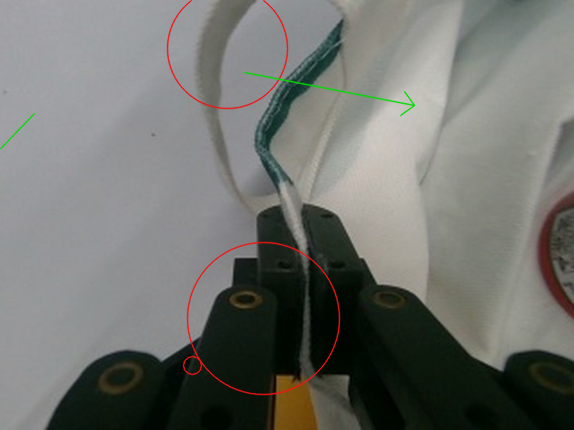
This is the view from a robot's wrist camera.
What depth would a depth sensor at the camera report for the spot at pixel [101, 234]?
about 17.1 cm
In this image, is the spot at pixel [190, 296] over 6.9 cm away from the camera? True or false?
true
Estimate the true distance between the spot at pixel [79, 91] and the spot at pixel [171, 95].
about 4.9 cm
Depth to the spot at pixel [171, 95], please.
about 18.7 cm
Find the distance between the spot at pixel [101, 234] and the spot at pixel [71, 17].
about 12.5 cm
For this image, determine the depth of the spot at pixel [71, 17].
about 20.2 cm
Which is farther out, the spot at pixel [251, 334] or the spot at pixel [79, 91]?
the spot at pixel [79, 91]
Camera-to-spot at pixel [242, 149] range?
about 17.9 cm
